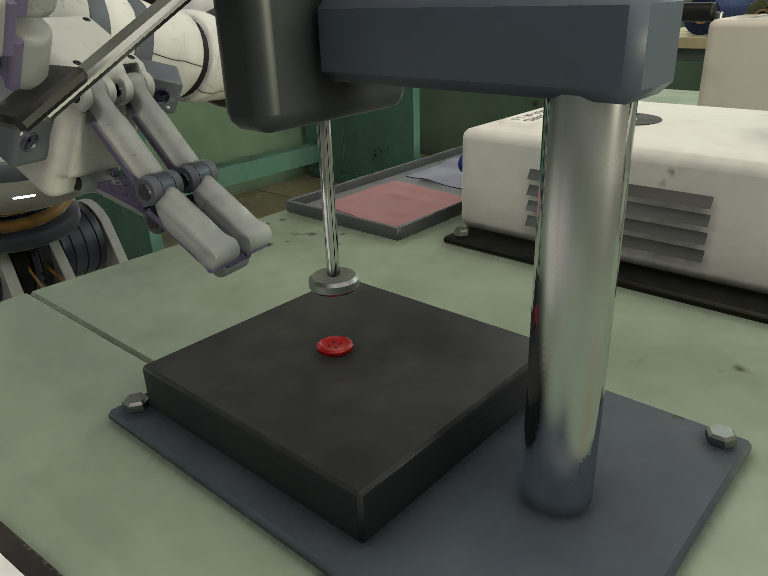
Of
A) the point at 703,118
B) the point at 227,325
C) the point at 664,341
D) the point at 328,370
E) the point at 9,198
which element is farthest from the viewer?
the point at 9,198

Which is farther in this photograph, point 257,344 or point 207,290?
point 207,290

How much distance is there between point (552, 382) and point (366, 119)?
344.0 cm

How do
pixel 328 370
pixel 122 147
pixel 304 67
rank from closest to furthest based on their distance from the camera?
pixel 304 67, pixel 328 370, pixel 122 147

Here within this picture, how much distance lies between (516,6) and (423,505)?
18.2cm

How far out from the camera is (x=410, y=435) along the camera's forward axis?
0.880 ft

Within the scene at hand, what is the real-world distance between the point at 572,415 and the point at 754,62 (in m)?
0.67

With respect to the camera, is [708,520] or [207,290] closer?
[708,520]

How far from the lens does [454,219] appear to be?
0.61 metres

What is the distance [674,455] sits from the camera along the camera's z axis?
289 millimetres

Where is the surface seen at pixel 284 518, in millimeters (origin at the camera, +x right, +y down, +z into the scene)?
(-38, 89, 262)

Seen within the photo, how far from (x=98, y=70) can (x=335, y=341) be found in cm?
17.1

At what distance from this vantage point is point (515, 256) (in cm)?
51.2

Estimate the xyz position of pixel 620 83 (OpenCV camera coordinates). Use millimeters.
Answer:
(65, -56, 185)

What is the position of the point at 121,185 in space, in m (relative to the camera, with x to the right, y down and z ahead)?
(-0.147, -0.057, 0.379)

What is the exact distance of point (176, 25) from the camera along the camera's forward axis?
516 millimetres

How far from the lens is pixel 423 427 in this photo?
27.3 centimetres

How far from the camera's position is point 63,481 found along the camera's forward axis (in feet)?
0.97

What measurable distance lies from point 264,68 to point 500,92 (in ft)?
0.29

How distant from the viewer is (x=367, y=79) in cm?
24.7

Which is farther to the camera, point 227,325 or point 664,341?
point 227,325

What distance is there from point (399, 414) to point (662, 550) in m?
0.11

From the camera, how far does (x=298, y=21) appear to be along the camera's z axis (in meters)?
0.25
